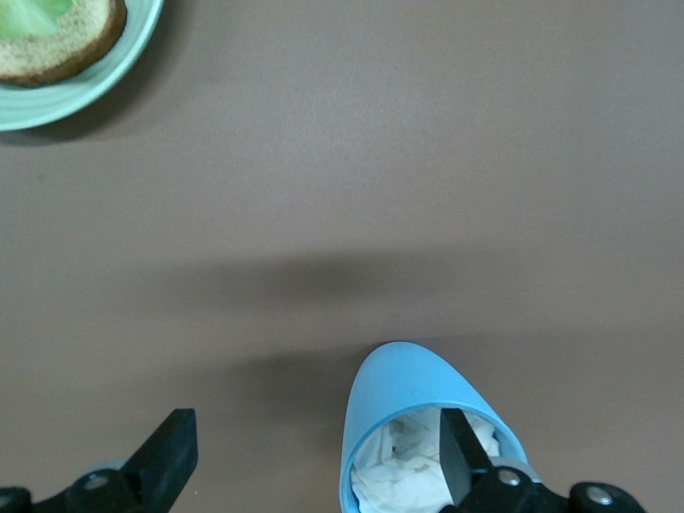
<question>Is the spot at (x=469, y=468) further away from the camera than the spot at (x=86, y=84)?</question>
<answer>No.</answer>
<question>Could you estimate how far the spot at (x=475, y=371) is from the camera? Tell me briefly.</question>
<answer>About 27.1 cm from the camera.</answer>
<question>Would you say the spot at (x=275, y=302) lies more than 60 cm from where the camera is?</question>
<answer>No.</answer>
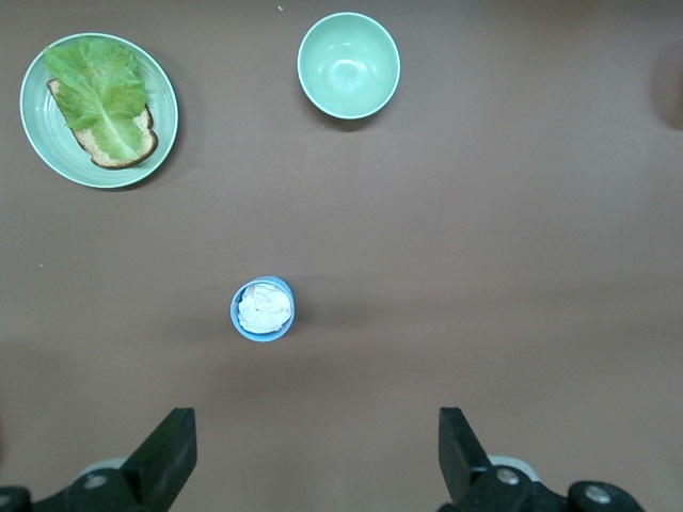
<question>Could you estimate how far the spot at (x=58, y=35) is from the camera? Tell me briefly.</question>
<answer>About 55.1 cm from the camera.</answer>
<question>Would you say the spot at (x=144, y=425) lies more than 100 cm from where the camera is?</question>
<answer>No.</answer>
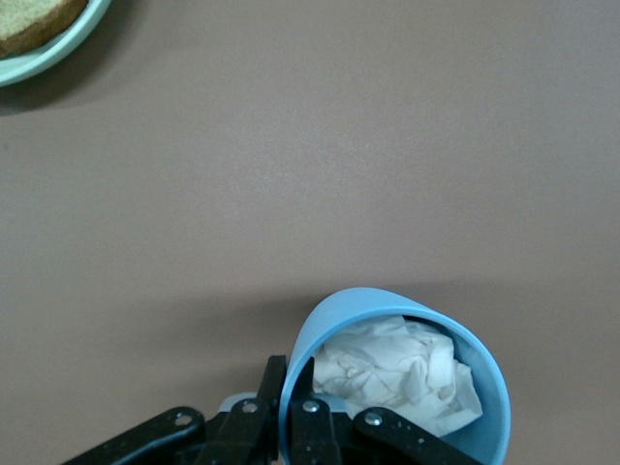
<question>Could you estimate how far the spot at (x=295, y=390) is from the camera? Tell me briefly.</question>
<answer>About 13.1 cm from the camera.</answer>
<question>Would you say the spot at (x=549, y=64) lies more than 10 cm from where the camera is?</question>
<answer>Yes.</answer>
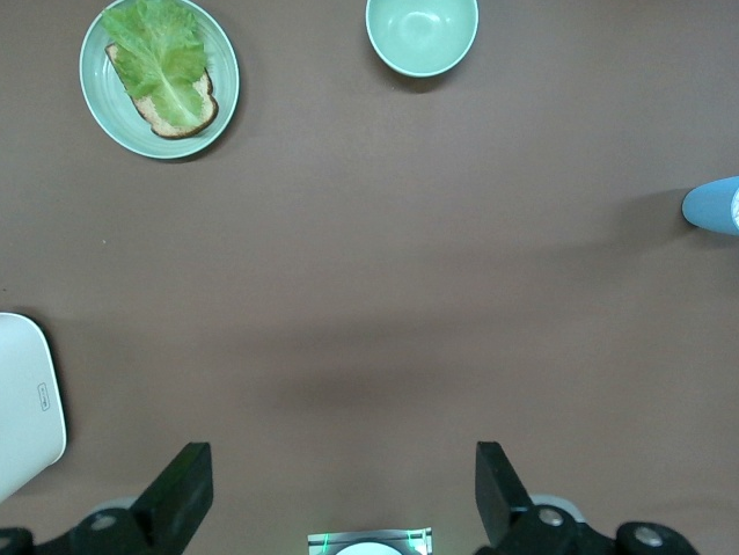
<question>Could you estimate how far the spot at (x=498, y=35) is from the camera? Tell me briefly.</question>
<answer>About 58.7 cm from the camera.</answer>
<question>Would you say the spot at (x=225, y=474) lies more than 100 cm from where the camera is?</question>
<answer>No.</answer>
